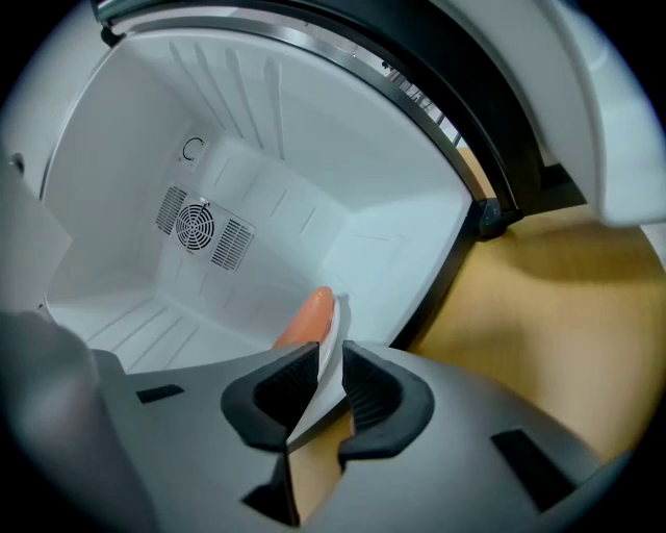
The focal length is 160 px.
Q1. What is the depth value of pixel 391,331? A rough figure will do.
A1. 11 centimetres.

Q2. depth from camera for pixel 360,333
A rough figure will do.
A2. 13 centimetres.

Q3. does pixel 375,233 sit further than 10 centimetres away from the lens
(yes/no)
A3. Yes.

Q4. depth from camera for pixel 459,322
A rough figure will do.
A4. 10 centimetres.

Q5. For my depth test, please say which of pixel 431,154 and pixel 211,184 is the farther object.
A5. Pixel 211,184.

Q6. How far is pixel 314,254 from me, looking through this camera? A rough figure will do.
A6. 29 centimetres.

